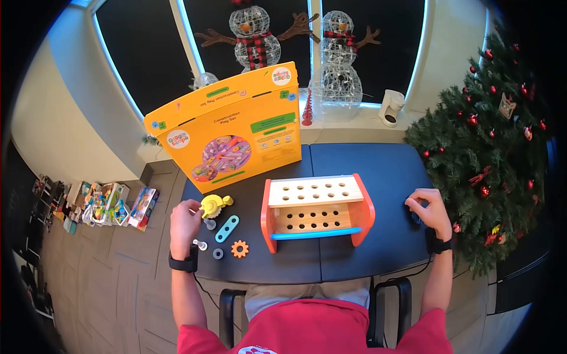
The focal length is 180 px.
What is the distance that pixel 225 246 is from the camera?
0.503 meters

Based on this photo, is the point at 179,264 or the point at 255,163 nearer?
the point at 179,264

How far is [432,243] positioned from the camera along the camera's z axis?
0.315 metres

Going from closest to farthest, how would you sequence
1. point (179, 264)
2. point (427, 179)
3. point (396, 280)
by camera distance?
point (179, 264) → point (396, 280) → point (427, 179)

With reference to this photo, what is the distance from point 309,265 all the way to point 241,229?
9.08 inches

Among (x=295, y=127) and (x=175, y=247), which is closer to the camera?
(x=175, y=247)

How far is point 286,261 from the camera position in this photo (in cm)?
47.2

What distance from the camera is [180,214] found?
0.356 m

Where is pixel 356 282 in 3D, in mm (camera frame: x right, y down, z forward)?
(241, 322, 477)

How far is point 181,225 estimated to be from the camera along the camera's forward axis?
33.8 centimetres

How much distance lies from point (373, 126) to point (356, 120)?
0.500 ft

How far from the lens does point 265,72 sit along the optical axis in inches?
14.35

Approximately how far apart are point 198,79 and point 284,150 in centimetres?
83.8

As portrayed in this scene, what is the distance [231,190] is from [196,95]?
14.04 inches

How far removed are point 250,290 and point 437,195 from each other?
59.1 centimetres

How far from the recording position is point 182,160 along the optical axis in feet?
1.541

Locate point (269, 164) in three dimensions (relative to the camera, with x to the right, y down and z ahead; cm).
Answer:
(-4.1, -5.9, 61.6)

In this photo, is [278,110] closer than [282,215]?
Yes

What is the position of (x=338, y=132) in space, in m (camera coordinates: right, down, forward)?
(0.425, -0.368, 1.269)

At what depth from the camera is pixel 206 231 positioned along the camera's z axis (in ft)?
1.745

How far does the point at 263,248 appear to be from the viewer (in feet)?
1.636

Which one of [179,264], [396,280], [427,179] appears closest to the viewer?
[179,264]

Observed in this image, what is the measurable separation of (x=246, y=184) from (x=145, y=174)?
4.805 ft
